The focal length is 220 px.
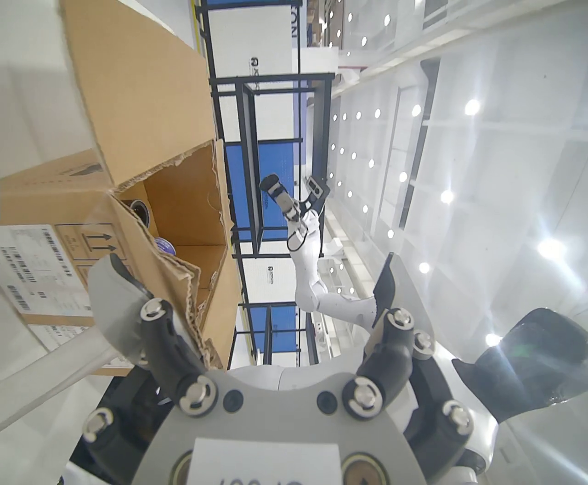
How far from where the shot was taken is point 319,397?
59mm

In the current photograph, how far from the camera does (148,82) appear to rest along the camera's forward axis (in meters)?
0.175

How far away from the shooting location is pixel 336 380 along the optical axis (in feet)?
0.203

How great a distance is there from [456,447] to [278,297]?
412.7 centimetres

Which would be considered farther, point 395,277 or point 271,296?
point 271,296

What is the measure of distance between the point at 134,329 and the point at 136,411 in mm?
28

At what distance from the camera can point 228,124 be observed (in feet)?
9.095

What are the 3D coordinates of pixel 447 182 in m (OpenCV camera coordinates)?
(3.258, -1.257, 4.170)

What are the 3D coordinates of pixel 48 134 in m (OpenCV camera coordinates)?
(-0.281, -0.136, 0.240)

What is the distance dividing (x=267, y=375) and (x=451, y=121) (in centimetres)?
531.8

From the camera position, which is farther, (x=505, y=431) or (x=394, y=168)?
(x=394, y=168)

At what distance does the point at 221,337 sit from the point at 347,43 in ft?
22.541

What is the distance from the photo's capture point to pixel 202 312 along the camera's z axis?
346mm

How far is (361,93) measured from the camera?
5.691m

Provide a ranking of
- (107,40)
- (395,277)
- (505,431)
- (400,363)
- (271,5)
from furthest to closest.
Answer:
(505,431), (271,5), (107,40), (395,277), (400,363)

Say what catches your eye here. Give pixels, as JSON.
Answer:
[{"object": "white label", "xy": [32, 262]}]

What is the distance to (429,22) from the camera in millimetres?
3452

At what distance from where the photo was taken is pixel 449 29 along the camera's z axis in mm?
3033
